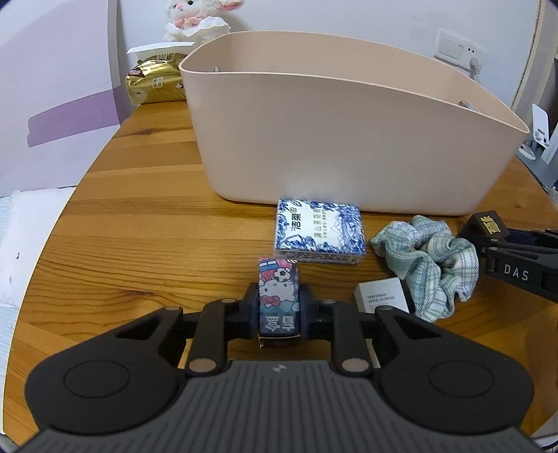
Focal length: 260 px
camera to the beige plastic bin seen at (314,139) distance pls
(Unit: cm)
The camera is 15.7 cm from the beige plastic bin seen at (314,139).
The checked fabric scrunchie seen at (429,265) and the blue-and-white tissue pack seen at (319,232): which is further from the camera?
The more distant is the blue-and-white tissue pack.
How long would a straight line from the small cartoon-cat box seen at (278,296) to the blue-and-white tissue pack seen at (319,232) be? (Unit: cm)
Best guess: 6.2 cm.
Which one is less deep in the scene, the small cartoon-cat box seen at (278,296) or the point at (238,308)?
Pretty sure it's the point at (238,308).
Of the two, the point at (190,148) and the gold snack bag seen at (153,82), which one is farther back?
The gold snack bag seen at (153,82) is farther.
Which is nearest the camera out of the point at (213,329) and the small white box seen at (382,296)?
I'd say the point at (213,329).
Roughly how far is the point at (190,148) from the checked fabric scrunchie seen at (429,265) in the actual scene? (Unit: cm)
approx 26.6 cm
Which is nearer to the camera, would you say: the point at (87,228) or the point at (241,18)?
Looks like the point at (87,228).
